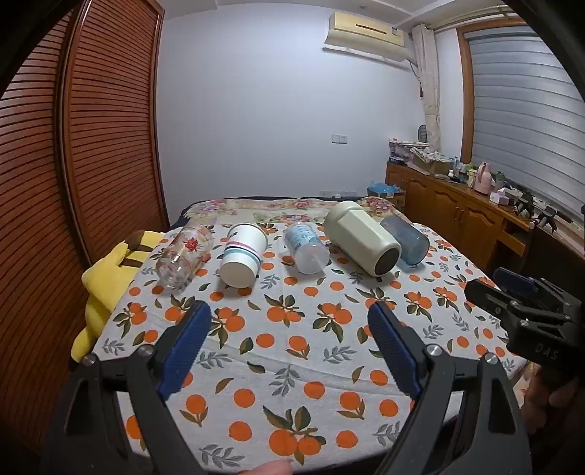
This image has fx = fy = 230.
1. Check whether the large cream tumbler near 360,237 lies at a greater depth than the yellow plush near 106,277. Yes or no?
No.
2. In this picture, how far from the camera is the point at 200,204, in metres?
1.393
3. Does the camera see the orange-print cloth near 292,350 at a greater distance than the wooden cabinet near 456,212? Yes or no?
No.
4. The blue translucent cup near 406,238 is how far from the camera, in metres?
0.370
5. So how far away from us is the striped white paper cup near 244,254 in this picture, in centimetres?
30.4
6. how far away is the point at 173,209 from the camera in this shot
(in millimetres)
2207
